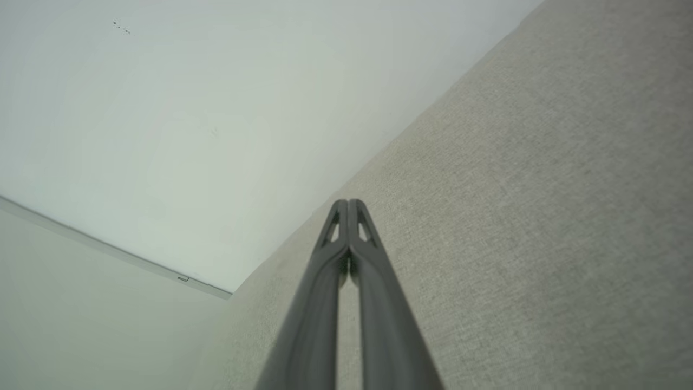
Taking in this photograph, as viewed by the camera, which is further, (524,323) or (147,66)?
(147,66)

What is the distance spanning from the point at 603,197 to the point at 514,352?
0.101 metres

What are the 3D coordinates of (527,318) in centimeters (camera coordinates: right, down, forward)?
(10.3, 7.1, 14.6)

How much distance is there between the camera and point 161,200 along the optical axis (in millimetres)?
763

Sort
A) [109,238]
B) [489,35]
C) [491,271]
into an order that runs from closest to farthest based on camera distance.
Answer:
[491,271]
[489,35]
[109,238]

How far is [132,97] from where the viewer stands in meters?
0.592

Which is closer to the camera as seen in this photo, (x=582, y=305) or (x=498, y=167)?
(x=582, y=305)

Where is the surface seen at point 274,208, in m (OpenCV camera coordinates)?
(-0.203, 0.047, 0.770)

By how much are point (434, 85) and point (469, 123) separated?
0.317 meters

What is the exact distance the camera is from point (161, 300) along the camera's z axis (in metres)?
0.940

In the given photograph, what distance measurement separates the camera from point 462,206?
0.737 ft

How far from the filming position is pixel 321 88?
0.567 meters

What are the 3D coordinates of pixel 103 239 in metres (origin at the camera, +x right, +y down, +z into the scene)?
(-0.818, 0.159, 0.870)

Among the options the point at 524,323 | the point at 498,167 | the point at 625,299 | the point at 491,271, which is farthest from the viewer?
the point at 498,167

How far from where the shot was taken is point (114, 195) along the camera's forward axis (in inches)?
29.82

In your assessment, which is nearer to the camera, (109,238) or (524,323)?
(524,323)

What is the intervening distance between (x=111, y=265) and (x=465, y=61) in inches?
48.66

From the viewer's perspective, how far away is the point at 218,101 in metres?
0.592

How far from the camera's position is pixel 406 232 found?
0.261 metres

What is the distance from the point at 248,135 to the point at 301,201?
22.4 centimetres

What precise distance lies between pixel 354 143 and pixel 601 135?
0.502 m

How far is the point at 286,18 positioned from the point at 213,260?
798mm

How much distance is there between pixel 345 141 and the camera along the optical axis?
2.085 feet
